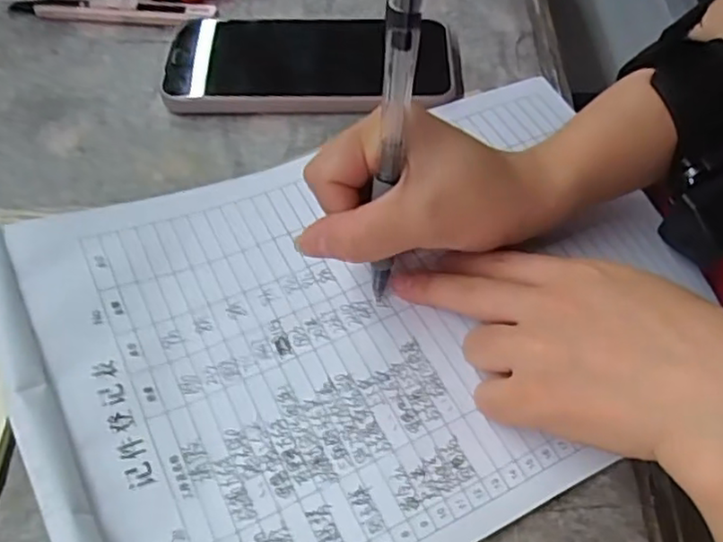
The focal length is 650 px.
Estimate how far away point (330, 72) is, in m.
0.366
